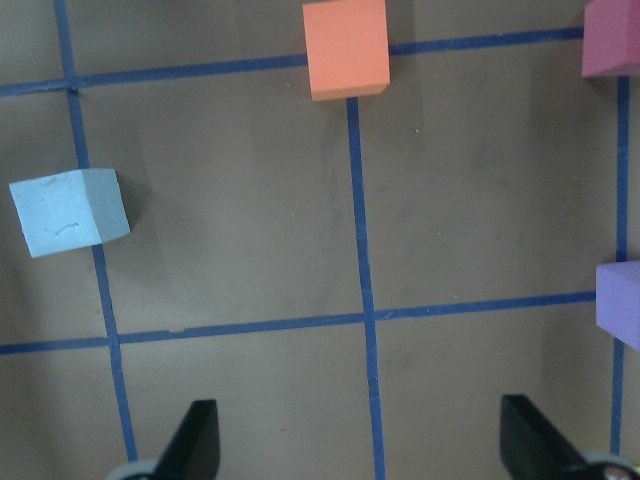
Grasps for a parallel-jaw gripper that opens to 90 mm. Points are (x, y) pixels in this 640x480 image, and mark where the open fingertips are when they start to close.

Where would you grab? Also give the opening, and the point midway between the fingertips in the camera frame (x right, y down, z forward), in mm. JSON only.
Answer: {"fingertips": [[61, 166], [91, 250]], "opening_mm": 73, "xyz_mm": [-205, -26, 389]}

